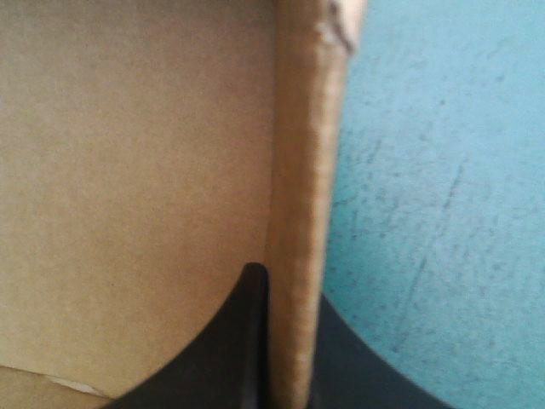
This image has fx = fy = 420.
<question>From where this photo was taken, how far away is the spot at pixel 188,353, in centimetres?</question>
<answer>7.6 cm</answer>
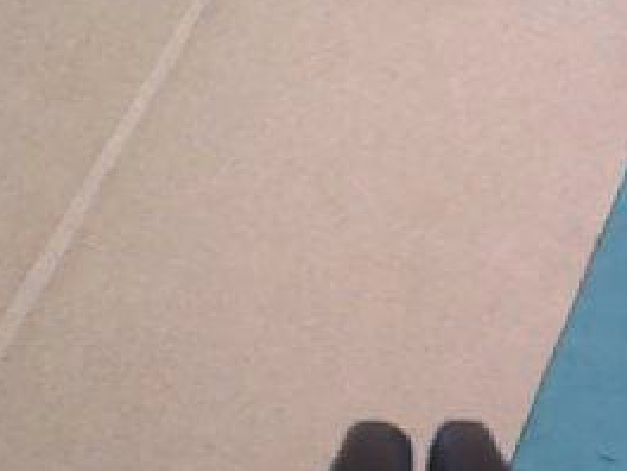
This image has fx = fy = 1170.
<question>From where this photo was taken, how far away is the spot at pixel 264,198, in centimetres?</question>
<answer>24.0 cm</answer>
